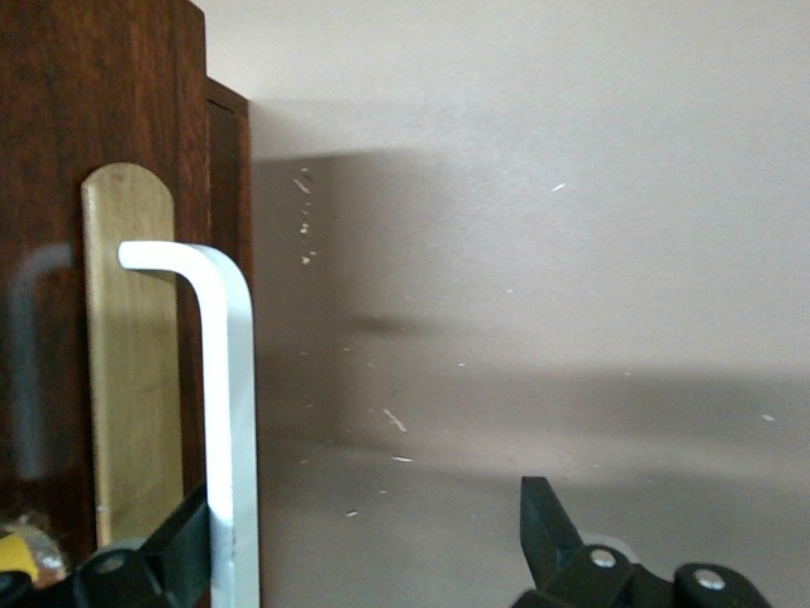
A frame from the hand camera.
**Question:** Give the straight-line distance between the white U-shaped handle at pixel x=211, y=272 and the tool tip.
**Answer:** 9.0 cm

